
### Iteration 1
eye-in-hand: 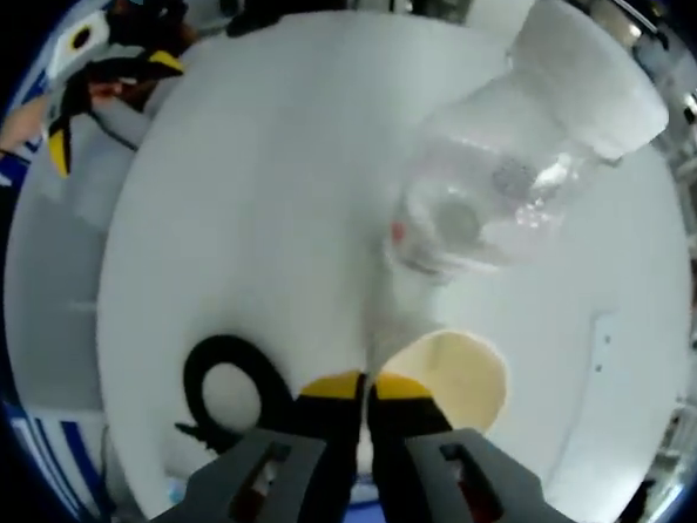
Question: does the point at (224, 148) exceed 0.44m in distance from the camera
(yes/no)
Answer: No.

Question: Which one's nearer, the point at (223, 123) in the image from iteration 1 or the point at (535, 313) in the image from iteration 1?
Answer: The point at (535, 313) in the image from iteration 1.


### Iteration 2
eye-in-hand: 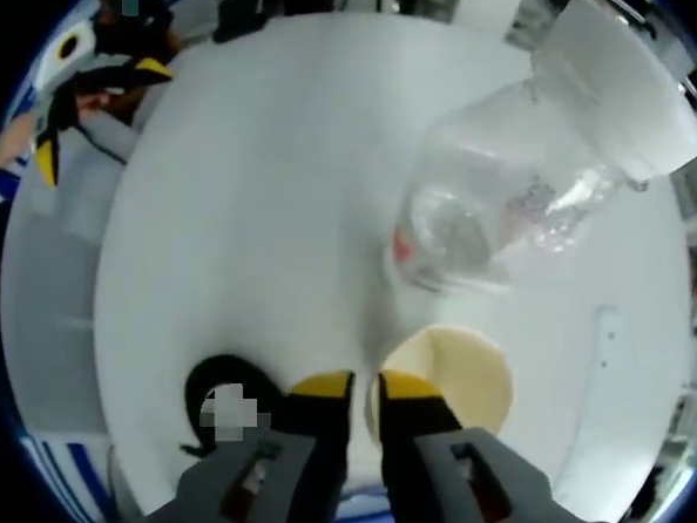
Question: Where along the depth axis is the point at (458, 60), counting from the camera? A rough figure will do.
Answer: Approximately 0.22m.

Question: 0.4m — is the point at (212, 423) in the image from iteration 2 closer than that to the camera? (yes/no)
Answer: Yes.


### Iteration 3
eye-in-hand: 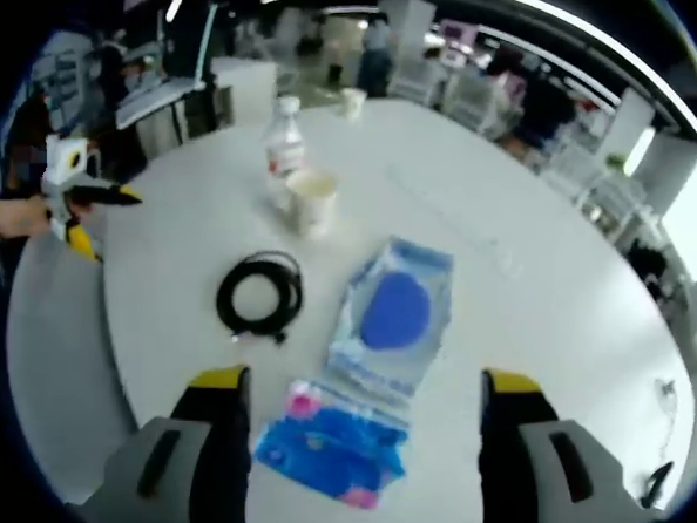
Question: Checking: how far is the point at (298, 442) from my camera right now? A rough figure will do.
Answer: Approximately 0.19m.

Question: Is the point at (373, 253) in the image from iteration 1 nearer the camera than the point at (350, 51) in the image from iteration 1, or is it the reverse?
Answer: The point at (373, 253) in the image from iteration 1.

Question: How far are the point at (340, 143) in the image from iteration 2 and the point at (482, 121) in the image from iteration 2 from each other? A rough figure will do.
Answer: Approximately 0.15m.


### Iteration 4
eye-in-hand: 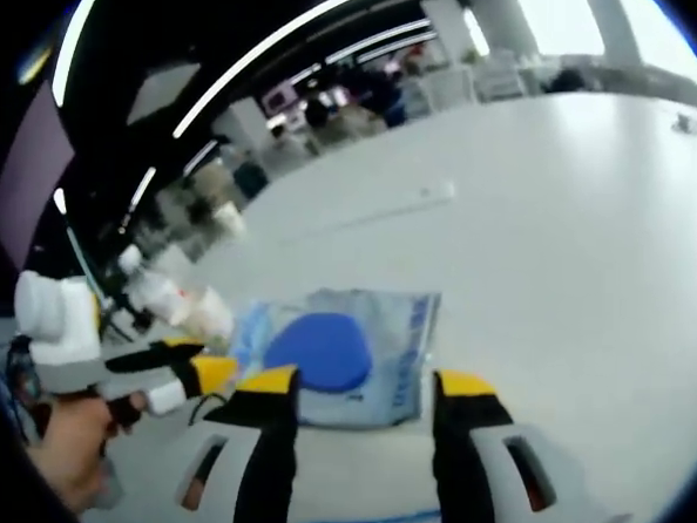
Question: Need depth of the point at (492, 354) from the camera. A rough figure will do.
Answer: Approximately 0.14m.

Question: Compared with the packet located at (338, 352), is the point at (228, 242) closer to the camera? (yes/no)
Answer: No.

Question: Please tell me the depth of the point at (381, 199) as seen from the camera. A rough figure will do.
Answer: Approximately 0.39m.

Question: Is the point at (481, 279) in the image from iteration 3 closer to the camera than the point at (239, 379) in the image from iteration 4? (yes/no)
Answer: No.

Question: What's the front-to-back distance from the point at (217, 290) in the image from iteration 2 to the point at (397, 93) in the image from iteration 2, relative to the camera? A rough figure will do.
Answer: Approximately 0.03m.

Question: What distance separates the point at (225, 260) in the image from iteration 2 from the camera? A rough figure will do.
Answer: Approximately 0.18m.

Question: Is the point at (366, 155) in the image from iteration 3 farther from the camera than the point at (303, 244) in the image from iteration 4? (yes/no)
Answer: Yes.

